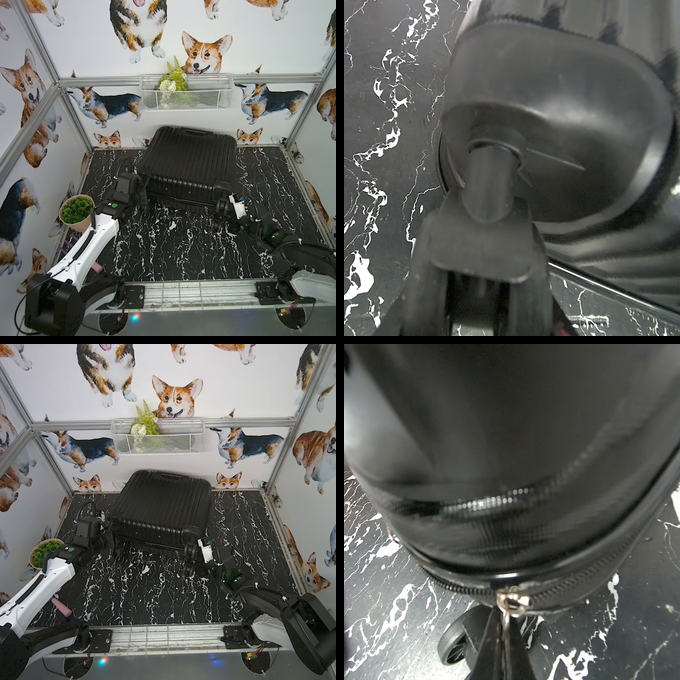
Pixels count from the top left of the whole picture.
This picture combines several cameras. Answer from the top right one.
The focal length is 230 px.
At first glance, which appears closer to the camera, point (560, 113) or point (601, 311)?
point (560, 113)

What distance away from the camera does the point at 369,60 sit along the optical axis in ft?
0.99

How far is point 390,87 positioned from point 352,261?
0.21 metres

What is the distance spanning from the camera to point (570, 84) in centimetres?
6.7

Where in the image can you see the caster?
[484, 188]

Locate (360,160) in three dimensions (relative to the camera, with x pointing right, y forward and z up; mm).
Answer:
(-181, 256, 8)

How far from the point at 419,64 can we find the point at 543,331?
0.34m

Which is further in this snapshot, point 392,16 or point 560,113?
point 392,16

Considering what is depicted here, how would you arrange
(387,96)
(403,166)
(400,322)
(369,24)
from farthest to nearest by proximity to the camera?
1. (369,24)
2. (387,96)
3. (403,166)
4. (400,322)

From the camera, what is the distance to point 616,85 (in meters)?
0.07

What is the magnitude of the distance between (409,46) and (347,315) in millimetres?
326

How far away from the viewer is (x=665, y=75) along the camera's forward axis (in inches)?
2.78

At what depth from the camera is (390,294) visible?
0.733 feet

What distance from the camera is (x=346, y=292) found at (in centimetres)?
21.3

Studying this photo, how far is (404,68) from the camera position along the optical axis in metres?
0.31

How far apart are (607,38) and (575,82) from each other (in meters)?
0.02

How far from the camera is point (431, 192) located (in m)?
0.27

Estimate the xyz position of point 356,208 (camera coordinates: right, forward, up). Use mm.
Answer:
(-174, 238, -42)
